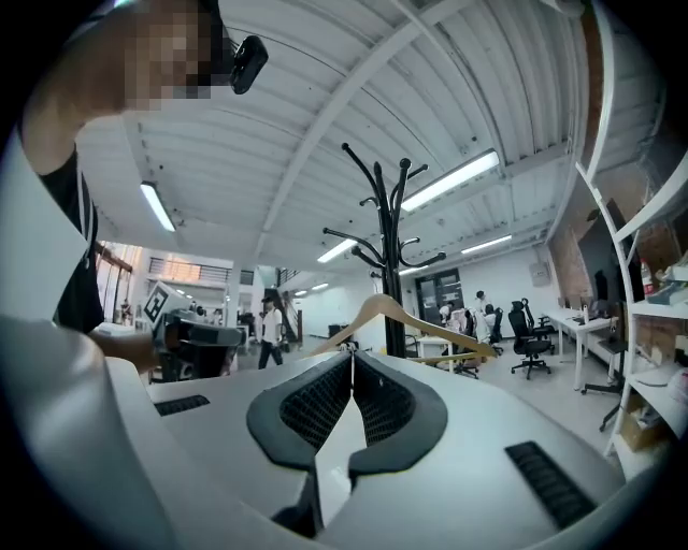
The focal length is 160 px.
[request] Tell me the distance between point 272,262 and point 430,142. Answer in feet.
[reply] 13.4 ft
[request] Tell me the distance between point 283,131 and point 338,196. Answer in feet.
[reply] 3.7 ft
[request] Tell me the distance between point 446,365 and point 433,139. Answer in feet.
[reply] 12.2 ft
[request] Depth reading at point 341,245, in feet?
[reply] 9.3 ft
